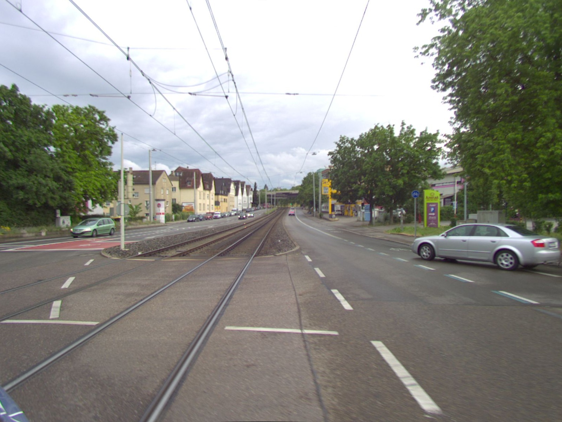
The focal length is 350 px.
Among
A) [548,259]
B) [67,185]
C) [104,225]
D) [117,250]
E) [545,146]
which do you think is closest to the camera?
[548,259]

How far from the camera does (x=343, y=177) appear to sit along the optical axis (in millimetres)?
46803

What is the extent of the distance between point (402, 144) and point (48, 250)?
112 ft

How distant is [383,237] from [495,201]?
11.4 meters

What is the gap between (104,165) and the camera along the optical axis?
4112 cm

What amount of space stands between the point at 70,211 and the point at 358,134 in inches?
1414

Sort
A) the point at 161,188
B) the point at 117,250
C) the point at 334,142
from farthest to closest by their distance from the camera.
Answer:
the point at 161,188
the point at 334,142
the point at 117,250

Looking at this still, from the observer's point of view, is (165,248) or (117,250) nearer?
(117,250)

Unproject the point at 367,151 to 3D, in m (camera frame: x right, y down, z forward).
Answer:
(10.38, -6.99, 42.52)

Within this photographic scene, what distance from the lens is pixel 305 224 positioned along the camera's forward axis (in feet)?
172

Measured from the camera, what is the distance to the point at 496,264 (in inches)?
447

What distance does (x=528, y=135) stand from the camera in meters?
14.4

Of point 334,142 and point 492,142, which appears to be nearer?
point 492,142

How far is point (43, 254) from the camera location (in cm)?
1257

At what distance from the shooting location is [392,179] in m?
38.6

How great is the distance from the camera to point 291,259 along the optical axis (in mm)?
11403

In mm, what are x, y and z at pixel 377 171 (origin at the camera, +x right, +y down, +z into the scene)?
(11664, -4711, 43213)

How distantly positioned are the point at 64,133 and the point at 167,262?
35.1m

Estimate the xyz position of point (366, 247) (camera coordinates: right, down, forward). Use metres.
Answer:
(4.14, 1.70, 17.20)

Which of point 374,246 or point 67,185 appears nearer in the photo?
point 374,246

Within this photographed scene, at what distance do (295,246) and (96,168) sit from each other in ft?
115

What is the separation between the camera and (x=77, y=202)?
4160 cm

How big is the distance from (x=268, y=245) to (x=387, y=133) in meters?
26.0
